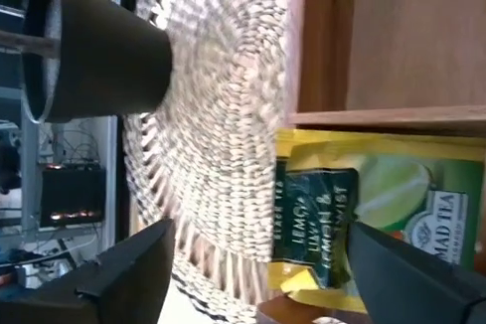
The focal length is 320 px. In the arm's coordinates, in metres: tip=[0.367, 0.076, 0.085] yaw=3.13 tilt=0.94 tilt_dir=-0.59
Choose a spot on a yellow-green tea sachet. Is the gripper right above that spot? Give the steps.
Yellow-green tea sachet: pixel (345, 219)
Spot straight below the gripper: (301, 235)
Gap right in the image ≈ 0.015 m
Gap up in the image ≈ 0.007 m
Image right, in the arm's axes = (cos(yaw), sin(yaw)) = (cos(3.13), sin(3.13)) = (-1.000, 0.012)
Image up, in the arm's axes = (-sin(yaw), cos(yaw)) = (-0.012, -1.000)
Move = gap right * image right + gap up * image up = 0.015 * (-1.000, 0.012) + 0.007 * (-0.012, -1.000) = (-0.015, -0.007) m
New position = tip + move = (0.367, 0.076) + (-0.015, -0.007) = (0.352, 0.069) m
Length of the move = sqrt((-0.015)^2 + (-0.007)^2) = 0.017 m
Lined up (within 0.02 m)? 0.017 < 0.02, so yes
